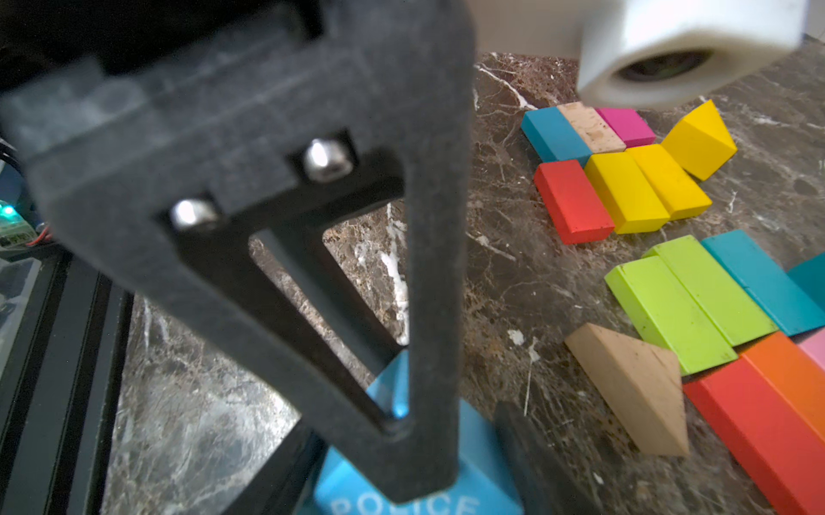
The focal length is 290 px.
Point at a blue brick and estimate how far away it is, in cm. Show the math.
Location: (554, 138)
Edges: (538, 153), (571, 126)
Size in the image = √((571 − 538)² + (153 − 126)²) = 43 px
True size ≈ 3.5 cm
Distance from the camera = focal length × true size ÷ size in the image = 290 × 3.5 ÷ 43 = 23.6 cm
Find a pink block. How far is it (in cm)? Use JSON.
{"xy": [625, 122], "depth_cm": 24.2}
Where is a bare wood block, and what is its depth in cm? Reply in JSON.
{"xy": [631, 369], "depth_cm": 13.1}
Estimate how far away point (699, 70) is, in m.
0.069
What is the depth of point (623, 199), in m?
0.200
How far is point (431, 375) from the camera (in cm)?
5.3
